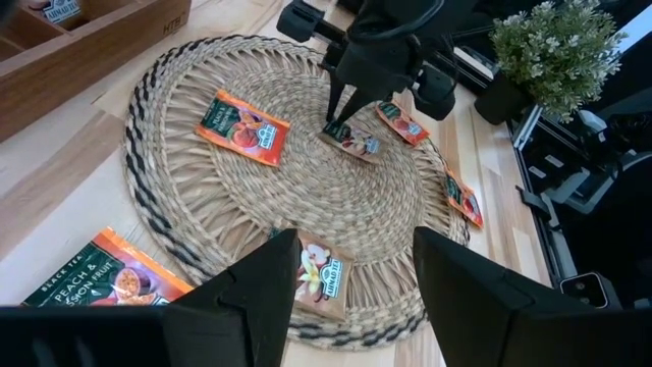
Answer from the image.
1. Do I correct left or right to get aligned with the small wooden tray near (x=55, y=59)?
Pretty sure it's left.
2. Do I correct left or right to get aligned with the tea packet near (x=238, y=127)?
Pretty sure it's left.
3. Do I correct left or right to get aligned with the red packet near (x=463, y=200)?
Pretty sure it's right.
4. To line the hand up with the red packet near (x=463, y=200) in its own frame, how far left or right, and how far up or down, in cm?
The gripper should go 16.0 cm to the right and 10.3 cm down.
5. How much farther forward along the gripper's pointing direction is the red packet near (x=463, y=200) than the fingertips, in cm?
About 29.1 cm along the axis.
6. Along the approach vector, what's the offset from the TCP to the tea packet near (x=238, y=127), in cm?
Roughly 21.1 cm ahead of the tips.
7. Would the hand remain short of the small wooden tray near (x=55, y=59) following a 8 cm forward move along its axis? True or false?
true
